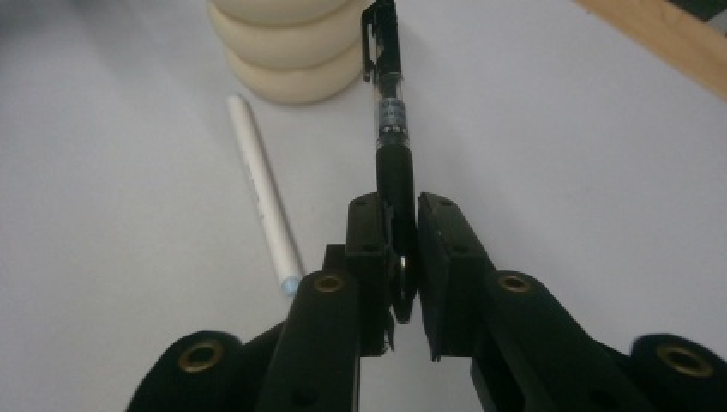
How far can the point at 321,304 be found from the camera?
6.6cm

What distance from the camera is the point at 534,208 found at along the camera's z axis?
0.757 ft

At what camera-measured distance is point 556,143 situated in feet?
0.823

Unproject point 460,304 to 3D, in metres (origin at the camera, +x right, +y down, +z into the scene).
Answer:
(0.020, 0.020, 0.075)

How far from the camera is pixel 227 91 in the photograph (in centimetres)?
27.1

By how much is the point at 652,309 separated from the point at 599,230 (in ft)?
0.163

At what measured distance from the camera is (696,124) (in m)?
0.257

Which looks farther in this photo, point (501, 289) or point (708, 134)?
point (708, 134)

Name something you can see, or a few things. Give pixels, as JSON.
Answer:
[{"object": "black pen", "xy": [388, 110]}]

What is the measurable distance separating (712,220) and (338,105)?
0.248 meters

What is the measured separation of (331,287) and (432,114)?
0.213m

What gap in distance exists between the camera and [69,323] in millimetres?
201

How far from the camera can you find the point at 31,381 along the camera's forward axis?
18.9 centimetres

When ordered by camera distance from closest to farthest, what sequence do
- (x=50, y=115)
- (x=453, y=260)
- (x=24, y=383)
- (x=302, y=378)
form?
(x=302, y=378)
(x=453, y=260)
(x=24, y=383)
(x=50, y=115)

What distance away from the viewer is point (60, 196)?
23.5 cm

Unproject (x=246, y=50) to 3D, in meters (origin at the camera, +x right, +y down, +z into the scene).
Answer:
(-0.069, -0.092, 0.220)

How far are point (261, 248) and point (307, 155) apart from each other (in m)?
0.068
